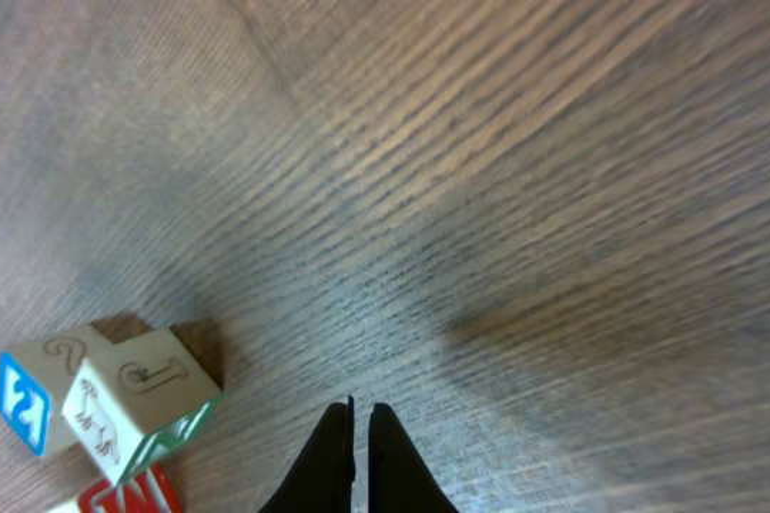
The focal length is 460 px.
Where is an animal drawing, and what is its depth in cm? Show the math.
Location: (94, 419)
Edge pixels: (82, 397), (115, 464)
Span in pixels = sqrt((115 - 82)^2 + (464 - 397)^2) = 75 px
Real span: about 2.2 cm
Depth = focal length * real span / span in pixels = 460 * 2.2 / 75 = 13.5 cm
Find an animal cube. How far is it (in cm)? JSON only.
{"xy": [40, 364], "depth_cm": 15.3}
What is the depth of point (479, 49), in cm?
9.4
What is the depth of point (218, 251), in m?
0.139
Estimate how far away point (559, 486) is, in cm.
10.2
